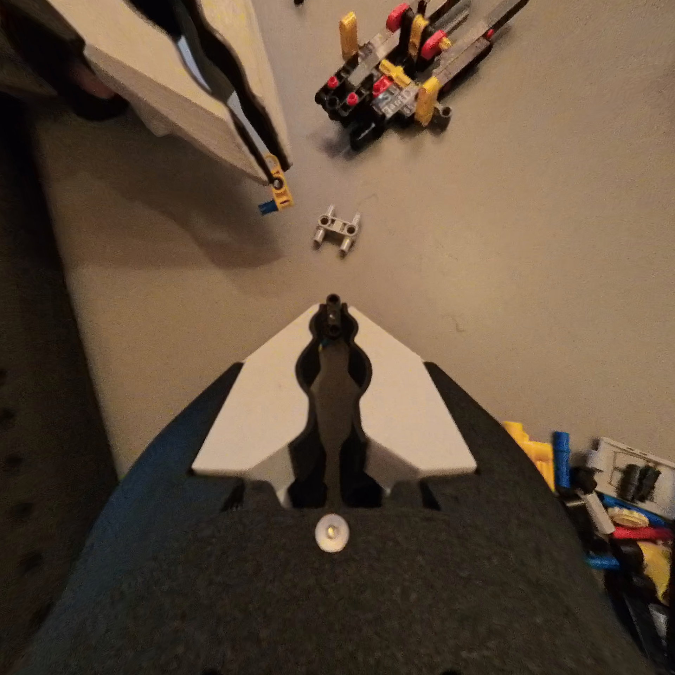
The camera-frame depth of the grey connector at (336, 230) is sixteen centimetres.
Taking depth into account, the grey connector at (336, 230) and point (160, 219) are eleven centimetres apart.
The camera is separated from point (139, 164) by eighteen centimetres.
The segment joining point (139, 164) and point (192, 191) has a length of four centimetres.
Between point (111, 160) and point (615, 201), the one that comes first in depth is point (615, 201).
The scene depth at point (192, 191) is eighteen centimetres.
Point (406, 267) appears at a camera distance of sixteen centimetres.
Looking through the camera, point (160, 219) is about seventeen centimetres away.
